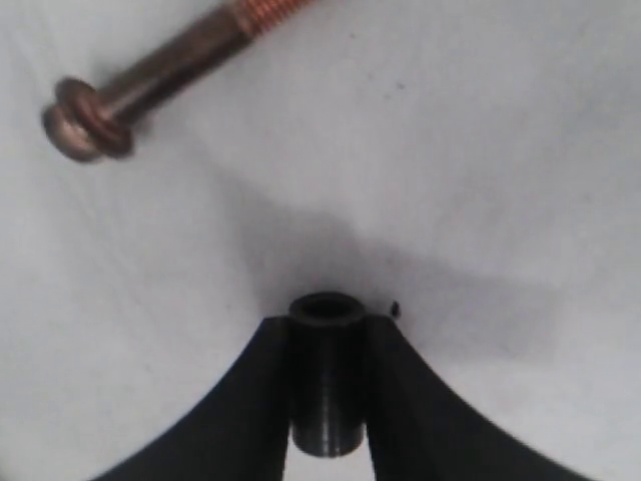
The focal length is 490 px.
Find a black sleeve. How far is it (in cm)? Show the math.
Position in the image: (328, 381)
Opposite edges: (328, 292), (328, 457)
Size in the image = 457 - 292 = 165 px
Real size ≈ 3.7 cm
Depth = focal length · real size / size in the image = 490 · 3.7 / 165 = 11.0 cm
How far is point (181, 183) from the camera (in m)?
0.12
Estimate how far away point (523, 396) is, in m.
0.14
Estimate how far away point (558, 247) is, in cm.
12.3
